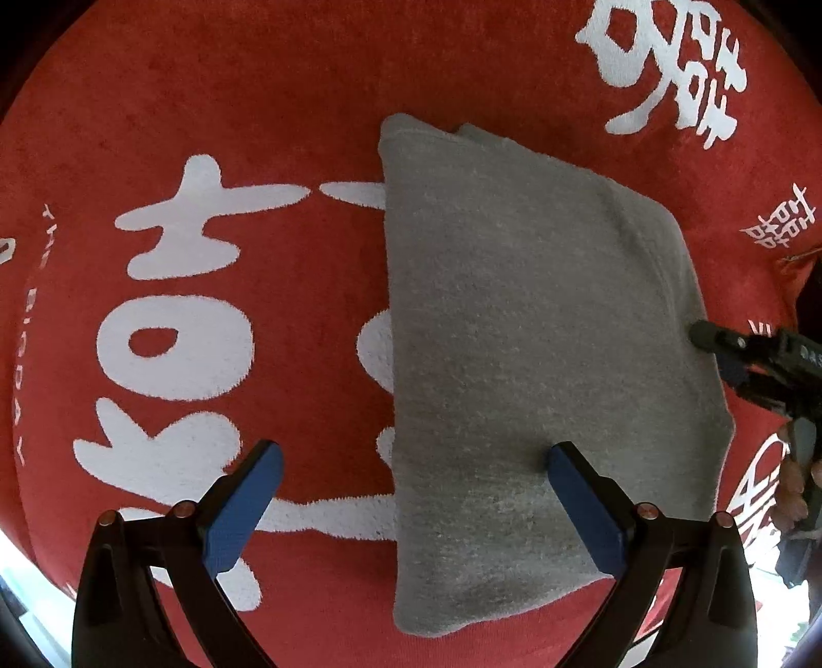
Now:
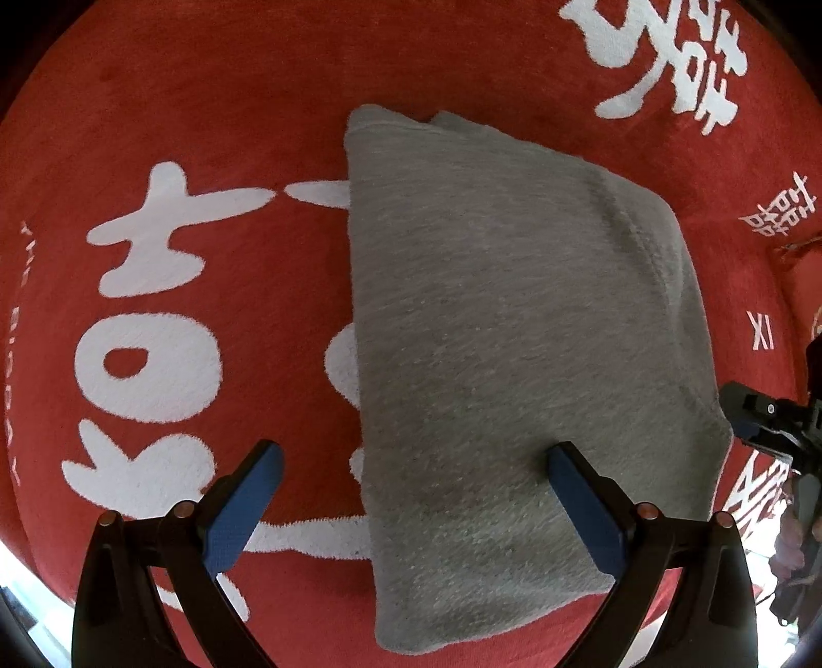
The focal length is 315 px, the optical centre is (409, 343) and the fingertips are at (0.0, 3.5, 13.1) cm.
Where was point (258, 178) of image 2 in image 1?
[293, 176]
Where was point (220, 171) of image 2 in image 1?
[255, 167]
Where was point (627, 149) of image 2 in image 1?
[633, 163]
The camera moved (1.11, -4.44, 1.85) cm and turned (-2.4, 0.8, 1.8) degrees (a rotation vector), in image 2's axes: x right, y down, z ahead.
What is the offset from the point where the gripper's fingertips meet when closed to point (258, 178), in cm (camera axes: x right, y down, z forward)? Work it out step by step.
Same point in image 1: (293, 176)
Lens distortion: too large to triangulate
Depth: about 14.3 cm
Right of the camera: about -8.4 cm
Down from the camera: about -9.2 cm
Offset = (right, down, depth) - fingertips = (-8.4, -9.2, 14.3) - (0.0, 3.5, 13.1) = (-8.4, -12.7, 1.2) cm
Between the fingers? no
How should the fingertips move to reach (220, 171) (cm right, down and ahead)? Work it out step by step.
Same point in image 1: (255, 167)
Lens distortion: too large to triangulate
Depth: about 13.8 cm
Right of the camera: about -10.9 cm
Down from the camera: about -10.0 cm
Offset = (right, down, depth) - fingertips = (-10.9, -10.0, 13.8) - (0.0, 3.5, 13.1) = (-10.9, -13.5, 0.7) cm
Between the fingers? no
